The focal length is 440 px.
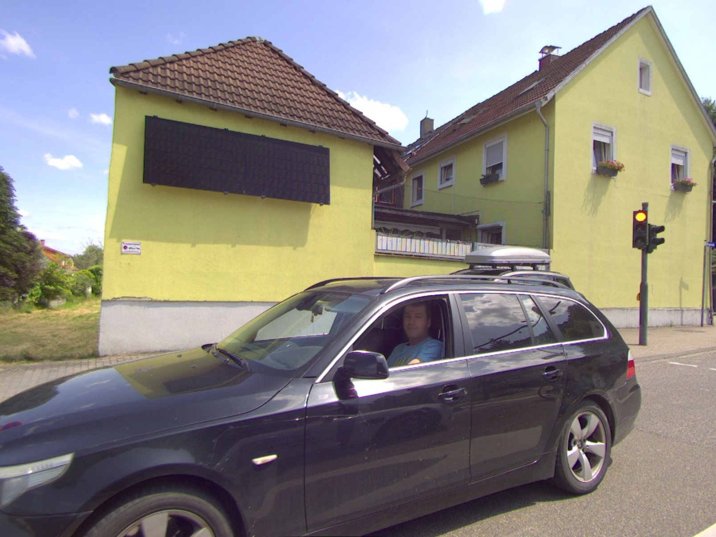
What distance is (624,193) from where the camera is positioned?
14.1 metres

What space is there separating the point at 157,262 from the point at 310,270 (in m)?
2.88

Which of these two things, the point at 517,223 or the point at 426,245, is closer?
the point at 426,245

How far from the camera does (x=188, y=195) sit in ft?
25.4

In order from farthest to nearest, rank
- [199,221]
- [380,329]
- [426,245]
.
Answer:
[426,245], [199,221], [380,329]

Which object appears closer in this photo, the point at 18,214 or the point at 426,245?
the point at 426,245

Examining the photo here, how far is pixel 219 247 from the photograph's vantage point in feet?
26.2

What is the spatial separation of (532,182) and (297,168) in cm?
768

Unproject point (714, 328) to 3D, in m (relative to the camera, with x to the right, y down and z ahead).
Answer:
(10.44, 1.70, 13.48)

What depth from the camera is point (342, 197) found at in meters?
9.22

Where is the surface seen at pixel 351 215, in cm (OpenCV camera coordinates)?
(-14, -107, 936)

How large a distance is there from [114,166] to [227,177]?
184 centimetres

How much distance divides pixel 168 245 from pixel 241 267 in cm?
136

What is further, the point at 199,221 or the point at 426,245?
the point at 426,245

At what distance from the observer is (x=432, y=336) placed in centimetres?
469

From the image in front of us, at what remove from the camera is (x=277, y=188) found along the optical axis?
839 cm

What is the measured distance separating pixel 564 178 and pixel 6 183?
3748 cm

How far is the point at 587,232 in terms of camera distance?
1322 cm

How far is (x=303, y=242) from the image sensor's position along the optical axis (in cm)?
880

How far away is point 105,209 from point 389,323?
550cm

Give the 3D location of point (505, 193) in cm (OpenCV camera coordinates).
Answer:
(460, -226, 1406)

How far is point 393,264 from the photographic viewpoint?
9952mm

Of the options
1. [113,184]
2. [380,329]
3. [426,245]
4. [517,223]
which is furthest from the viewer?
[517,223]
